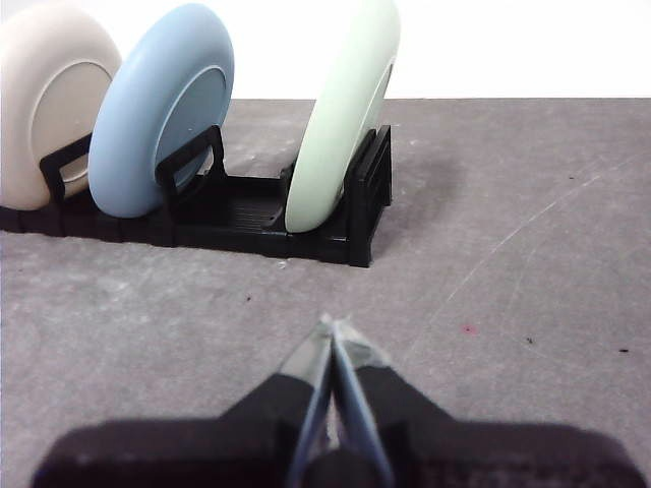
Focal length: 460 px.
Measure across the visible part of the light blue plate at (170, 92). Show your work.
Actual size ≈ 17.6 cm
Edge pixels: (93, 197), (223, 26)
Size in the image = sqrt((223 - 93)^2 + (197 - 26)^2) = 215 px
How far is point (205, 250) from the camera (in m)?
0.405
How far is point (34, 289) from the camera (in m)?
0.370
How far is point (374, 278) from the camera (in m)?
0.354
